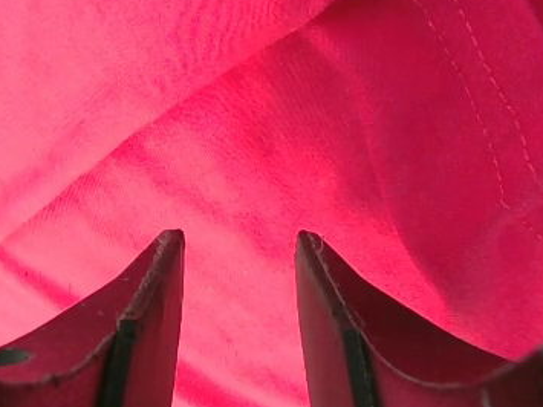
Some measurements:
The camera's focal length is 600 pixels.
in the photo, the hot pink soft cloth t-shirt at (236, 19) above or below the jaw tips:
Above.
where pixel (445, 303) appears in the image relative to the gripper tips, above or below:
Below.
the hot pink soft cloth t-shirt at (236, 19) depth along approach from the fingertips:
0.036 m.
